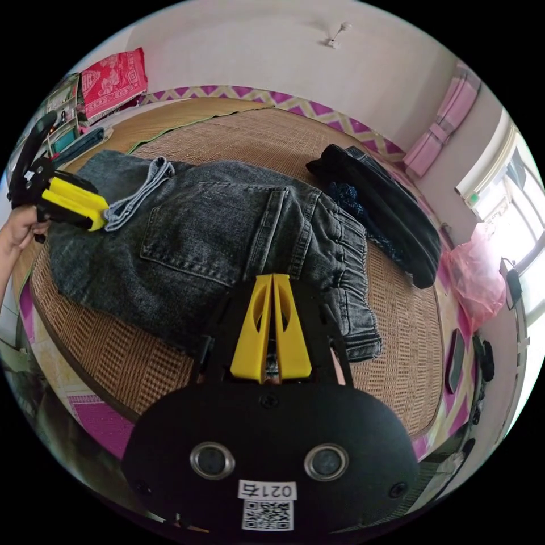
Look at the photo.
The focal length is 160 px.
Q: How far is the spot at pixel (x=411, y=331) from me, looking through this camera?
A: Around 266mm.
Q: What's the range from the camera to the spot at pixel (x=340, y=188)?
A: Around 316mm.
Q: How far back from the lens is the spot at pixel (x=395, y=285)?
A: Around 311mm.
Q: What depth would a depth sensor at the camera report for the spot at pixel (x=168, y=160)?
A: Around 311mm.
